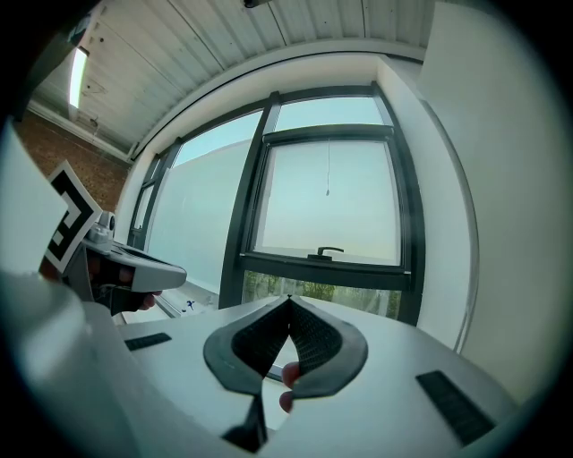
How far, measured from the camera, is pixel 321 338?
6.9cm

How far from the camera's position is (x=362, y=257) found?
60.0 centimetres

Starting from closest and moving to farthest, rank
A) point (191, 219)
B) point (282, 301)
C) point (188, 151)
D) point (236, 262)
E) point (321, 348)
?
point (321, 348) → point (282, 301) → point (236, 262) → point (191, 219) → point (188, 151)

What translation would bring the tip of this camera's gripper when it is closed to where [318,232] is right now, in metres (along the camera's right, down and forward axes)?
(0.161, -0.041, 0.587)

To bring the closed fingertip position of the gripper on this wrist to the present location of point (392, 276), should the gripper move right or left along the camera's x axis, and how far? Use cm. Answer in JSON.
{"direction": "right", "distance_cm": 45.2}

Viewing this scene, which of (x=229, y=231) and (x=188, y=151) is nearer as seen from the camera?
(x=229, y=231)

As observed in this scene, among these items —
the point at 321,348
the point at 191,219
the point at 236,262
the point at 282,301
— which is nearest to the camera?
the point at 321,348

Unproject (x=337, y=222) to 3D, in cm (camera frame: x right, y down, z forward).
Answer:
(25.0, -3.9, 67.4)

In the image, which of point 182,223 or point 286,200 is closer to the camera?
point 286,200

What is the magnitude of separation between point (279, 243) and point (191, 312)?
86.0cm

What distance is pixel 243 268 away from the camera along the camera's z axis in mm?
704

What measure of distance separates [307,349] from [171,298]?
1671mm

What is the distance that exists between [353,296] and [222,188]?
112.0 centimetres

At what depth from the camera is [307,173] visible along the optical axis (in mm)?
785

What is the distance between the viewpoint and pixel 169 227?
1.147 meters

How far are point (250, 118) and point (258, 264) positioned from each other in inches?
55.71

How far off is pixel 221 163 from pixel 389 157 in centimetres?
125.5

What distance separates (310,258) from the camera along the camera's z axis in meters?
0.629

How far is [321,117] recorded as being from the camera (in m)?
0.869

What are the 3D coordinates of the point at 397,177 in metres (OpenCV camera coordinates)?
(0.550, -0.264, 0.545)

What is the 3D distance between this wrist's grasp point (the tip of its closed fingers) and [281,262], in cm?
54.8

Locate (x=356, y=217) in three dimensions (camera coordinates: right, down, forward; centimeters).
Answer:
(34.9, -6.2, 64.8)

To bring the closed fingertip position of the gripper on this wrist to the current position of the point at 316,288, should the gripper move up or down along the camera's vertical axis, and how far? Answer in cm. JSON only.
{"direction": "down", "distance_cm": 24.8}

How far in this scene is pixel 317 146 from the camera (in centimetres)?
81.1

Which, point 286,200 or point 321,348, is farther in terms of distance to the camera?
point 286,200

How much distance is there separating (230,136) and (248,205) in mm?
965

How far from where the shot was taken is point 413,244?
1.492ft
